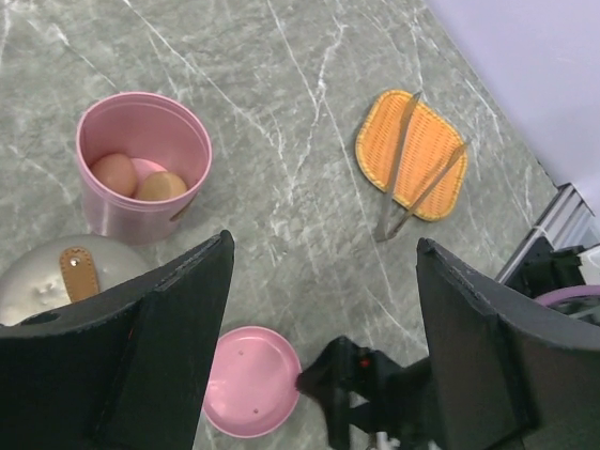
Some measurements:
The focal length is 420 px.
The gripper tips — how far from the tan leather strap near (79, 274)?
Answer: My estimate: 22.7 cm.
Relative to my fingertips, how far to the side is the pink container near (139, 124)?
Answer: Estimate: 19.3 cm to the left.
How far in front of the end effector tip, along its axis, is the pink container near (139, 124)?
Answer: Approx. 22.8 cm.
